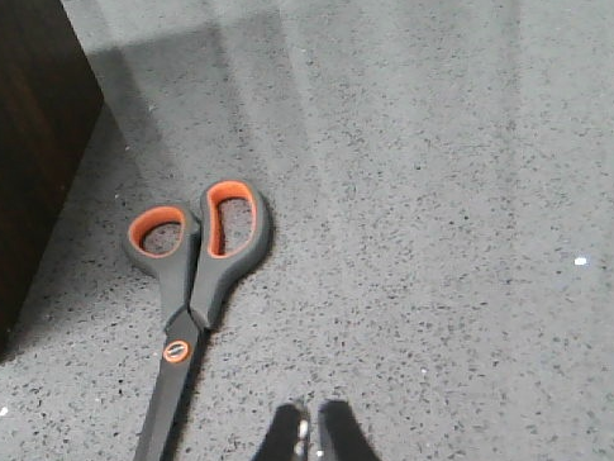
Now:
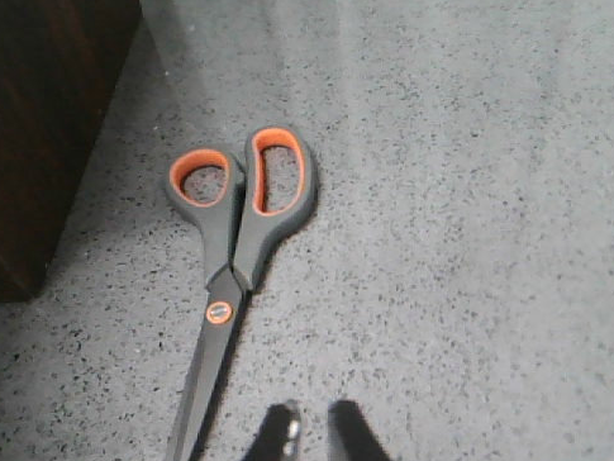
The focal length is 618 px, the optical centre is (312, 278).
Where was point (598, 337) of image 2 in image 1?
[551, 332]
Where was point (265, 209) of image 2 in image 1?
[221, 253]
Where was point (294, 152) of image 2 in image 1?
[248, 201]
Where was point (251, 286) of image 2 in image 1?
[208, 324]
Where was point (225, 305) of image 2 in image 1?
[183, 344]
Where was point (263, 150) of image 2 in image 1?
[219, 203]
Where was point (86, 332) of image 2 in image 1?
[47, 388]
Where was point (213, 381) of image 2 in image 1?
[171, 419]
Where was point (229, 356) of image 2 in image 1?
[189, 393]
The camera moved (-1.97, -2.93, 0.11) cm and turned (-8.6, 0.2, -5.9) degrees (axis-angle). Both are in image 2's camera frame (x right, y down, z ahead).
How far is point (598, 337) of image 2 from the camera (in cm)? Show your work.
Match in image 1: (551, 332)
Lens distortion: small
Without the rotation = (551, 332) rotated by (8.6, -0.2, 5.9) degrees = (545, 263)
Disparity in y = 263 − 337 = -74 px
Pixels from centre = 263 − 278 = -15 px
Depth = (focal length × move down − pixels from centre × move ahead) / disparity = (618 × (-2.93) − (-15) × 0.11) / (-74) = (-1810.74 − (-1.65)) / (-74) = -1809.09 / (-74) = 24.4 cm
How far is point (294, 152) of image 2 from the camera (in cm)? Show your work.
Match in image 1: (248, 201)
Lens distortion: small
Without the rotation = (248, 201) rotated by (8.6, -0.2, 5.9) degrees = (257, 98)
Disparity in y = 98 − 152 = -54 px
Pixels from centre = 98 − 278 = -180 px
Depth = (focal length × move down − pixels from centre × move ahead) / disparity = (618 × (-2.93) − (-180) × 0.11) / (-54) = (-1810.74 − (-19.8)) / (-54) = -1790.94 / (-54) = 33.2 cm
